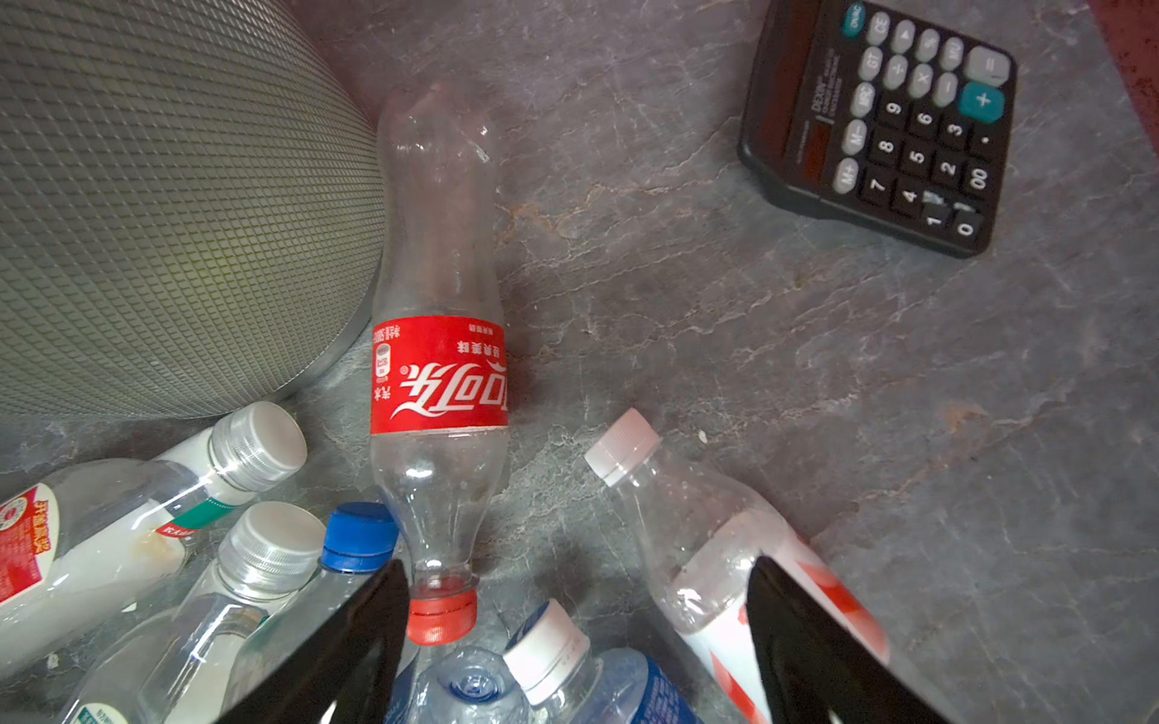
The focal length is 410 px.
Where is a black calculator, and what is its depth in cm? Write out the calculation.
Location: (879, 125)
Opposite edges: (749, 84), (1006, 155)
Span in pixels = √((1006 - 749)² + (155 - 84)²) = 267 px
Actual span ≈ 14.5 cm
Depth = focal length · actual span / span in pixels = 410 · 14.5 / 267 = 22.3 cm
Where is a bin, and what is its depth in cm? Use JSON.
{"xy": [157, 187], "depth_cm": 12.4}
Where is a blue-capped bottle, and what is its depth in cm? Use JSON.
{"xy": [361, 533], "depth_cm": 18.0}
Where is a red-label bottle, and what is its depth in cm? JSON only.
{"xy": [439, 376], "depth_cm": 17.2}
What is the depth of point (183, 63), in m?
0.124
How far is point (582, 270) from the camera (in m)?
0.237
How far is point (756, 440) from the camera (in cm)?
21.4
